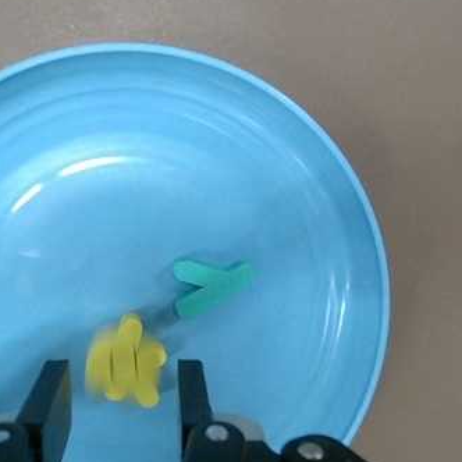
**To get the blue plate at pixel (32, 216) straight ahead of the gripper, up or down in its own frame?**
up

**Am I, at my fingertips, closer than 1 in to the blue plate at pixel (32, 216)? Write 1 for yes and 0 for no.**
0

